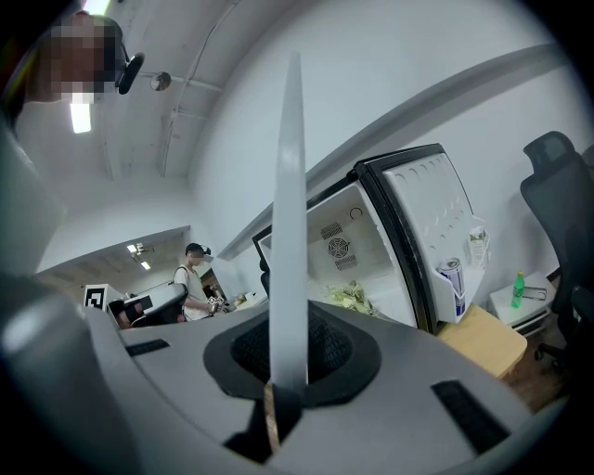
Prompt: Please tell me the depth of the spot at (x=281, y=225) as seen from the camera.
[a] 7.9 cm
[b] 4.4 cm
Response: [a] 7.9 cm

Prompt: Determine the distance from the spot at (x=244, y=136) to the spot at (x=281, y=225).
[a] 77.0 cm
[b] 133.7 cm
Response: [b] 133.7 cm

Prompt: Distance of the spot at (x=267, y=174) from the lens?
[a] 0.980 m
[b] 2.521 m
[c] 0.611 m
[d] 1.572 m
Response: [a] 0.980 m

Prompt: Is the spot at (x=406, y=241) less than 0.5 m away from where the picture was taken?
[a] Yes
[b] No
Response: [a] Yes

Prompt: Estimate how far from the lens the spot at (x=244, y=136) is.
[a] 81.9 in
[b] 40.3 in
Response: [b] 40.3 in

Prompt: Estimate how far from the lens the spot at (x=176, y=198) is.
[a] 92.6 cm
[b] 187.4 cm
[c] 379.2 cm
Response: [b] 187.4 cm

